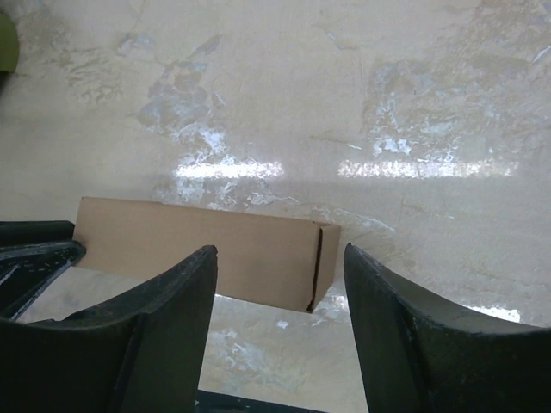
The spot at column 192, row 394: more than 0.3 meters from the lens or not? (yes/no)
No.
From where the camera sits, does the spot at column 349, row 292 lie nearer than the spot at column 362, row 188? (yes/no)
Yes.
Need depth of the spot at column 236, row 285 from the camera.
About 0.205 meters.
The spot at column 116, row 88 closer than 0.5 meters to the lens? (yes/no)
Yes.
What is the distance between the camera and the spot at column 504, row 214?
About 0.252 meters.
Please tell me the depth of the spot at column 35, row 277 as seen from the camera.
About 0.222 meters.
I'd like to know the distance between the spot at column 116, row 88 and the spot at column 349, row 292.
About 0.335 meters.
